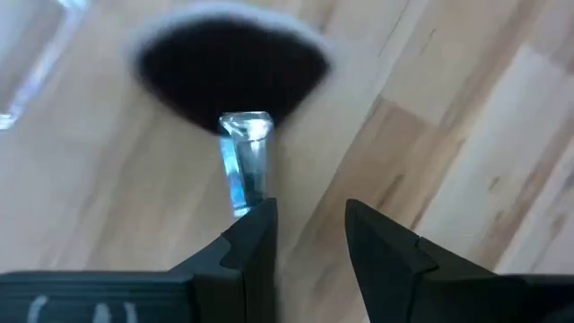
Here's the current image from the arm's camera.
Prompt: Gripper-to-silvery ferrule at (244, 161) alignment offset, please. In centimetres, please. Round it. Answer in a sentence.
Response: For a straight-on approach to the silvery ferrule at (244, 161), shift the end effector 3 cm left and 2 cm up.

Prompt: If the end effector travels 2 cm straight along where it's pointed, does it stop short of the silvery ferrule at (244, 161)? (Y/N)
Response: N.

